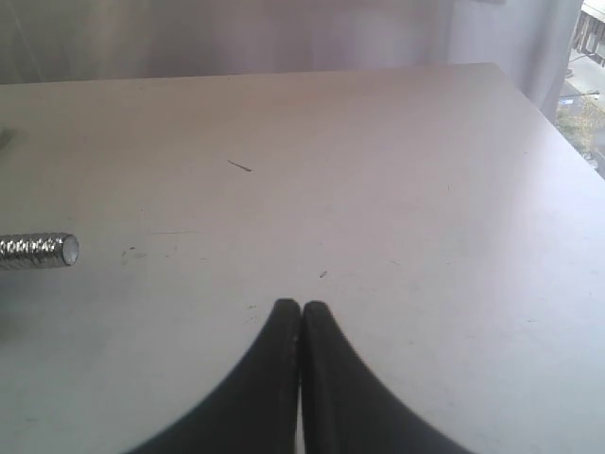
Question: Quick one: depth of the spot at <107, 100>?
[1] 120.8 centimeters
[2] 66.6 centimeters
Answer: 2

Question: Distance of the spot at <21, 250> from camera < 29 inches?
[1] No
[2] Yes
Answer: 2

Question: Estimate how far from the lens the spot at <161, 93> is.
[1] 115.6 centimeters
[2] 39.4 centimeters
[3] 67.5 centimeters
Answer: 3

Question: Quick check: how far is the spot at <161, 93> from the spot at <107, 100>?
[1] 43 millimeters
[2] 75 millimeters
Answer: 2

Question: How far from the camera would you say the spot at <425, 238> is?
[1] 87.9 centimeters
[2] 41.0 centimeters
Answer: 2

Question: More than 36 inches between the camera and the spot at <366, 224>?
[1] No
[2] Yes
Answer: 1

